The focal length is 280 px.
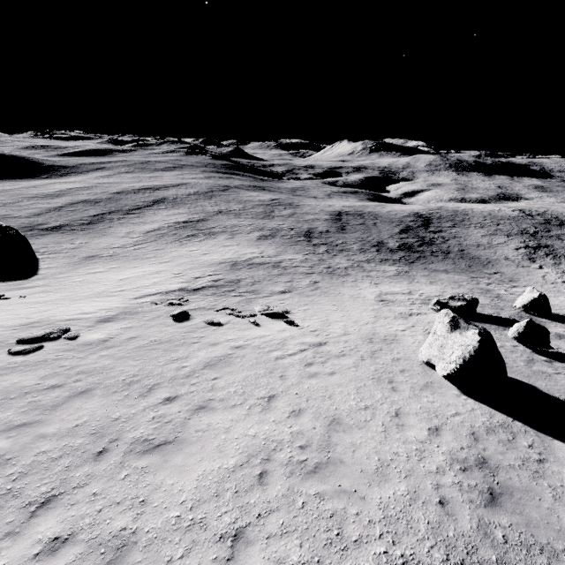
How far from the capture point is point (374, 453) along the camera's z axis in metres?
7.53

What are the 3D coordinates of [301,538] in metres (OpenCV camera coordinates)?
(0.37, 5.00, 5.52)

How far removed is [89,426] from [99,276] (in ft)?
78.3

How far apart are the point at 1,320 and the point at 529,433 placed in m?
24.3

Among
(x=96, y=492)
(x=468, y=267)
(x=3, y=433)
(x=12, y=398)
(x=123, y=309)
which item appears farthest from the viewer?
(x=468, y=267)

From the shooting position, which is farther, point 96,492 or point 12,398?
point 12,398

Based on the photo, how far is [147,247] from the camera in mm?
41375

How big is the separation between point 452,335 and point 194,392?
979 cm

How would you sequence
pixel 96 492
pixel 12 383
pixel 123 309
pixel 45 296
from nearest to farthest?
pixel 96 492, pixel 12 383, pixel 123 309, pixel 45 296

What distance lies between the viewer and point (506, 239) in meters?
51.6

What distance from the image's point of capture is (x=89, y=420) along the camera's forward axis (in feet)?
26.8

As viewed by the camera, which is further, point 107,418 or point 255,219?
point 255,219

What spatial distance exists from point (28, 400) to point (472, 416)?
14175 millimetres

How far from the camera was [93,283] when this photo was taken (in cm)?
2516

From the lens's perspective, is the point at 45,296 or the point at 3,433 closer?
the point at 3,433

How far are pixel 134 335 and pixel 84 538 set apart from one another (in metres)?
9.84

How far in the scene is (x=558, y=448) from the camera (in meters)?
8.15

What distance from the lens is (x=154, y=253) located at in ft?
123

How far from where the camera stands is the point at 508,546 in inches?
222

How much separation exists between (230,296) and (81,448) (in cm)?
1519

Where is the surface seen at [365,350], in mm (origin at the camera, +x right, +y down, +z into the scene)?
(3897, 3196, 13195)

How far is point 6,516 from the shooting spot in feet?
18.4

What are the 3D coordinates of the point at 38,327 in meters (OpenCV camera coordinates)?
(-12.61, 2.35, 14.59)
